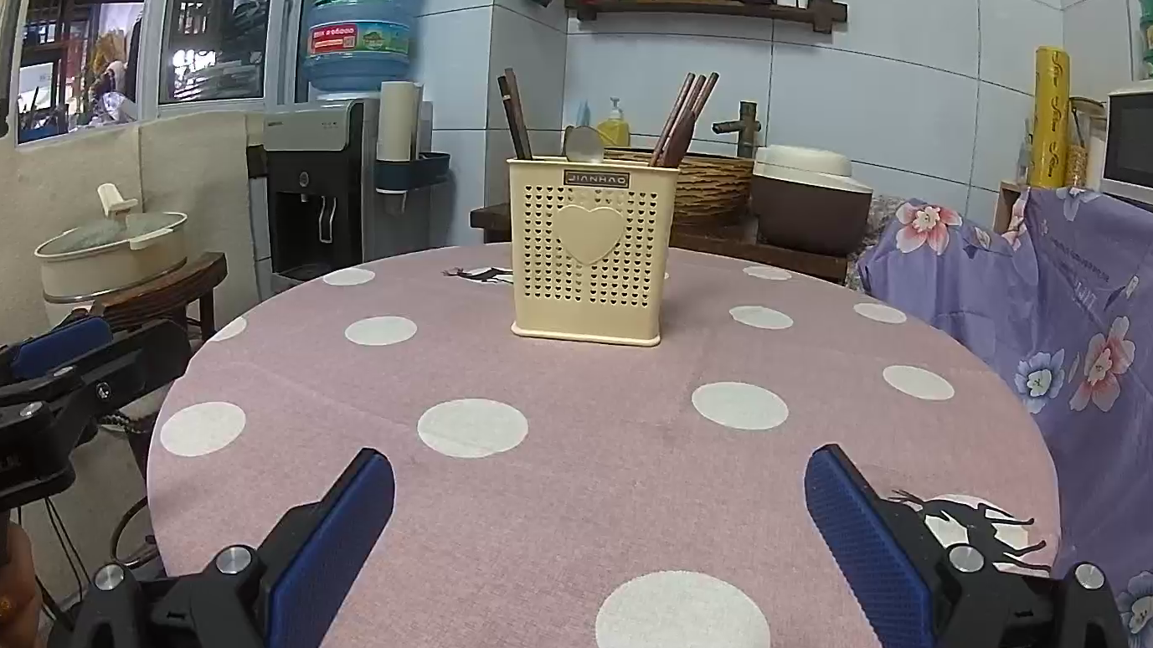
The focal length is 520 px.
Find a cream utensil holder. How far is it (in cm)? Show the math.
Pixel: (590, 259)
Endpoints: (512, 245), (666, 257)
Size in pixels = √((666 − 512)² + (257 − 245)²) = 154 px
Actual size ≈ 13.3 cm
Distance from the camera = focal length × actual size ÷ size in pixels = 520 × 13.3 ÷ 154 = 44.9 cm
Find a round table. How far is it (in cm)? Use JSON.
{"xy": [582, 476], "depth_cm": 27.9}
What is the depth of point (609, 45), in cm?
136.6
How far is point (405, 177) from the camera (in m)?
1.00
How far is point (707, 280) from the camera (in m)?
0.67
